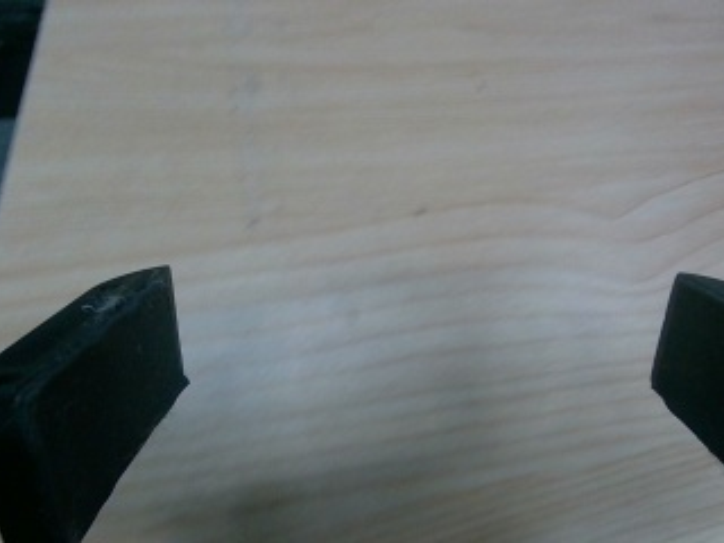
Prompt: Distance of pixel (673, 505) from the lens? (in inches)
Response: Approx. 4.7 in

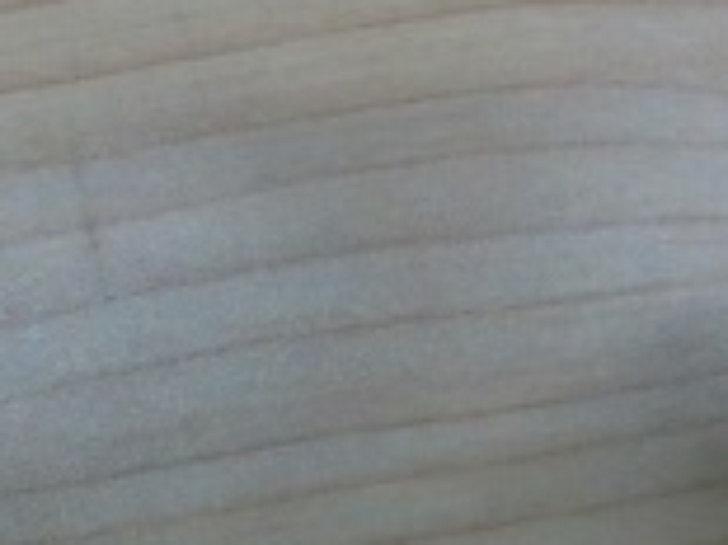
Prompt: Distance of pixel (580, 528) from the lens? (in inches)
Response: Approx. 3.9 in

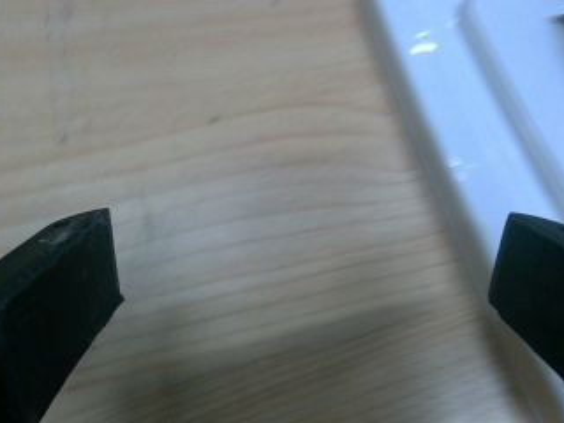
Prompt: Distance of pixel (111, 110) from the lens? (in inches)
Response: Approx. 5.6 in

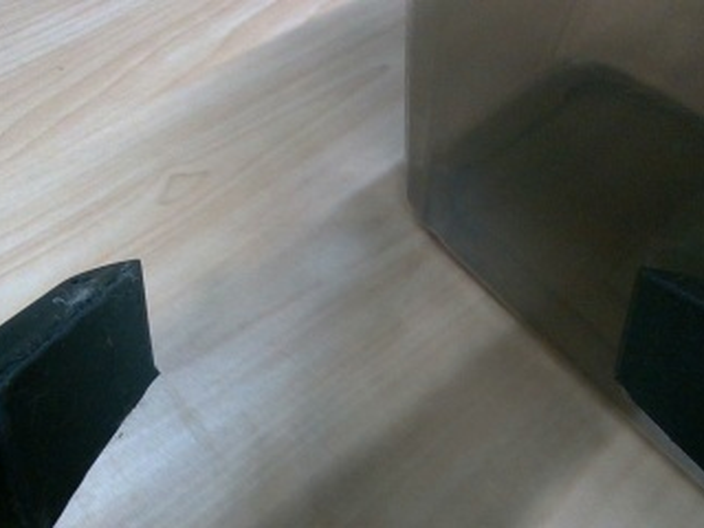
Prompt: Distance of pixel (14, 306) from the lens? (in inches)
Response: Approx. 6.0 in

